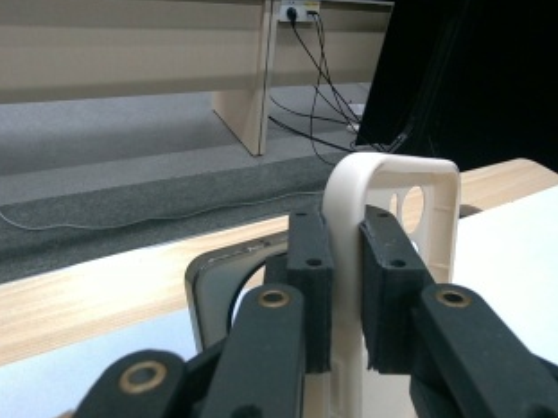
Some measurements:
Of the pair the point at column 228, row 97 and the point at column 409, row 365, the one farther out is the point at column 228, row 97.
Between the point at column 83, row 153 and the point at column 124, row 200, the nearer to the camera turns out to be the point at column 124, row 200.
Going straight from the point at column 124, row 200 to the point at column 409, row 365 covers five feet.
